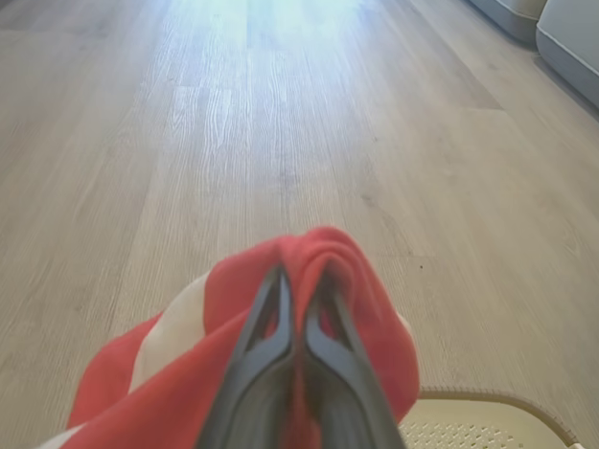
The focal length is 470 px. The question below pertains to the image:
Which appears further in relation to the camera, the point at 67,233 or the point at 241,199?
the point at 241,199

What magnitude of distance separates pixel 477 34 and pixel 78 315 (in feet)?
5.946

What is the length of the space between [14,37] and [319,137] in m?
0.986

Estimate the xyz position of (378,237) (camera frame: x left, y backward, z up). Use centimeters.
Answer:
(-14.3, -86.0, -2.4)

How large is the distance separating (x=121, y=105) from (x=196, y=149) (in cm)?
27.0

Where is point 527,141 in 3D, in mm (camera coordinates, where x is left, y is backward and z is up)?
(-599, -1210, 221)

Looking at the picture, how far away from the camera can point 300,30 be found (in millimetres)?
1685

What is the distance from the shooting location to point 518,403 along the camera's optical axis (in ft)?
1.486

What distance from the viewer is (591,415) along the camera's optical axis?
0.618 m

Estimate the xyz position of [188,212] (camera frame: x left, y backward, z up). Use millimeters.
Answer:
(206, -865, 24)

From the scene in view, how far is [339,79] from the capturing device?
4.527 ft

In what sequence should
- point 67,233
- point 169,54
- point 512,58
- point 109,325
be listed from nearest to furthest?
point 109,325, point 67,233, point 169,54, point 512,58

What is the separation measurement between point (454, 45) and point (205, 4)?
96.0 centimetres

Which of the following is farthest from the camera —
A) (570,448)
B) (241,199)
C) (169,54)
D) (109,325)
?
(169,54)

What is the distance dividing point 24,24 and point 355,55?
1.054 m

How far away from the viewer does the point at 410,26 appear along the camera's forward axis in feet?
6.076

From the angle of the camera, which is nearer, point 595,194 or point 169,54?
point 595,194

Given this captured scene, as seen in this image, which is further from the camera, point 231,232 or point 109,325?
point 231,232

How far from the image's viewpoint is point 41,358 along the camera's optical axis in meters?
0.617

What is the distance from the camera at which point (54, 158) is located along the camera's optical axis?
948 millimetres

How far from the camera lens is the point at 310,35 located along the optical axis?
164.9 cm

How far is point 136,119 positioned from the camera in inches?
43.19

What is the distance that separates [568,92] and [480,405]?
4.580 feet
